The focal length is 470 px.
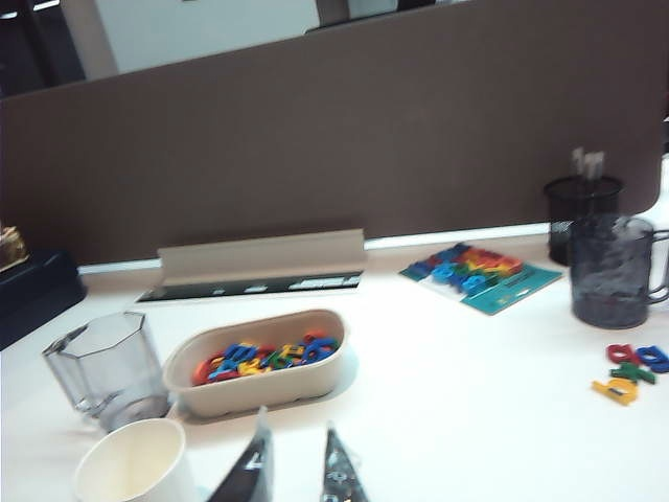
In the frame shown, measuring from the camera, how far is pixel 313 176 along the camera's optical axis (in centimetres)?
74.3

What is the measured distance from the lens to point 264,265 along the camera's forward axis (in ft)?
2.565

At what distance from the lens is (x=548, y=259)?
0.640m

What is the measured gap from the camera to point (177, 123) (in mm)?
750

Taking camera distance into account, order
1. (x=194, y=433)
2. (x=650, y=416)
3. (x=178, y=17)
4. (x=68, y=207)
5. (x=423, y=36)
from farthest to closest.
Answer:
(x=178, y=17), (x=68, y=207), (x=423, y=36), (x=194, y=433), (x=650, y=416)

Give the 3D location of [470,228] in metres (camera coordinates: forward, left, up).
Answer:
(0.733, -0.201, 0.032)

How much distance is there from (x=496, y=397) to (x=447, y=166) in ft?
1.229

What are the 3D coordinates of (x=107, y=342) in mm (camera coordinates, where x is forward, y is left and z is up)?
(486, 238, -95)

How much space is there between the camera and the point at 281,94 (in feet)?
2.287

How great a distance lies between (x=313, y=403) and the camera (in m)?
0.459

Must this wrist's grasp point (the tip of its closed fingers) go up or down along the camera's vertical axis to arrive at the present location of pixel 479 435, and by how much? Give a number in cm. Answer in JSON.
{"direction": "down", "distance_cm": 11.3}

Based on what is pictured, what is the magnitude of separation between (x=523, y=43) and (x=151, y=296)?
0.662m

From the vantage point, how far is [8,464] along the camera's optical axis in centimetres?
45.7

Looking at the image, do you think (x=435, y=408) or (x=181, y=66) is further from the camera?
(x=181, y=66)

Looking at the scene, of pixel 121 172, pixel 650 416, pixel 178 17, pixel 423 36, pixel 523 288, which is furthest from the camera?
pixel 178 17

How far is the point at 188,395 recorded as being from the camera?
1.451ft

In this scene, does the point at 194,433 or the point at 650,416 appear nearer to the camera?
the point at 650,416

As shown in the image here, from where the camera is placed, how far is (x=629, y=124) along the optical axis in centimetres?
62.8

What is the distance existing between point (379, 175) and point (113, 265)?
548mm

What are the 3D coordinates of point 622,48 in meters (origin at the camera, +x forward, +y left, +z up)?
(0.592, -0.350, 0.249)

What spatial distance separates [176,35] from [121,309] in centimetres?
111.5

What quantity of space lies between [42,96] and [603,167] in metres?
0.866

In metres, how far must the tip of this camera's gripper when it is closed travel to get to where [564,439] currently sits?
0.342

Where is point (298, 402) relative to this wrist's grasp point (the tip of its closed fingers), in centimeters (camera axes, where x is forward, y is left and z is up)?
(36.9, 3.2, -11.2)

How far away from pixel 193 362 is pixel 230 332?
0.049 m

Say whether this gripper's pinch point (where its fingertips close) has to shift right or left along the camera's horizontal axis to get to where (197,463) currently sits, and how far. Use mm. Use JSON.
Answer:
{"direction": "left", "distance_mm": 115}

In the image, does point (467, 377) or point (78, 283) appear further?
point (78, 283)
